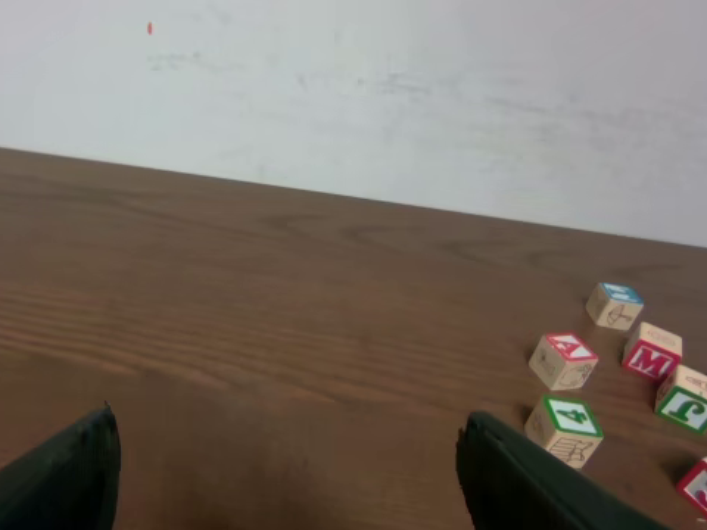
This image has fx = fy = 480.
Suppose you stand behind the camera facing the same way. Which shoulder, left or right, is the green-faced cube near (691, 395) closer to?

Right

If this photo were rotated a quarter turn clockwise, which part would the blue-faced cube near (616, 304) end up in, bottom or top?

Bottom

To move the green-faced cube near (691, 395) away from the middle of the image, do I slide it left or right?

Right

